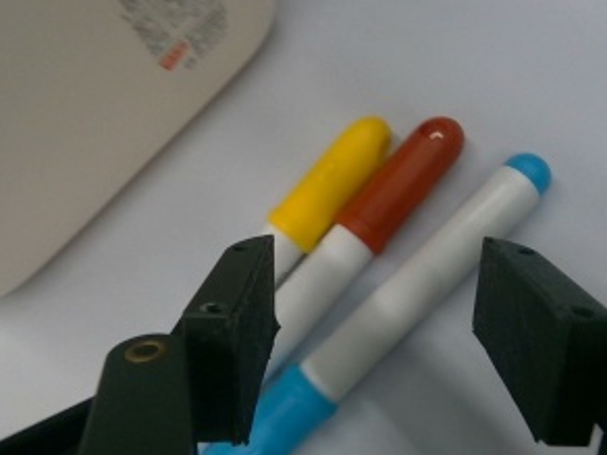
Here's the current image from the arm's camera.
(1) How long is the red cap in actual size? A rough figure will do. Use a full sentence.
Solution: The true length of the red cap, not its pixel size, is 2 in.
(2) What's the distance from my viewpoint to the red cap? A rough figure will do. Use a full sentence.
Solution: The distance from the camera to the red cap is 5 in.
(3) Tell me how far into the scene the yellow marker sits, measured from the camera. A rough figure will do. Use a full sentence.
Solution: The camera sees the yellow marker at a depth of 5 in.
